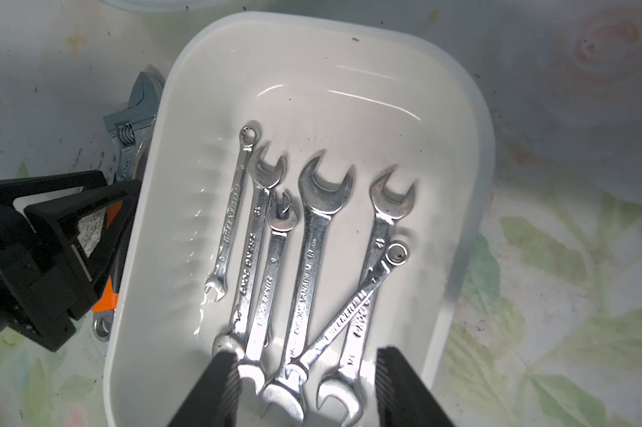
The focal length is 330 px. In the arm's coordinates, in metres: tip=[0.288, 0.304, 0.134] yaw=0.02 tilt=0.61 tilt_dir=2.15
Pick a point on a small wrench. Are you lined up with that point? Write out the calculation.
Small wrench: pixel (281, 225)
Spot straight below the gripper: (365, 267)
Error right in the image: about -0.057 m
Error up in the image: about 0.022 m
Image right, in the arm's axes = (cos(yaw), sin(yaw)) = (cos(0.02), sin(0.02)) = (1.000, 0.020)
Image up, in the arm's axes = (-sin(yaw), cos(yaw)) = (-0.020, 1.000)
Move = error right * image right + error up * image up = -0.057 * (1.000, 0.020) + 0.022 * (-0.020, 1.000) = (-0.057, 0.021) m
New position = tip + move = (0.288, 0.304) + (-0.057, 0.021) = (0.231, 0.325) m
Distance to move = sqrt((-0.057)^2 + 0.021^2) = 0.061 m
Lined up (within 0.02 m)? 0.061 >= 0.02, so no
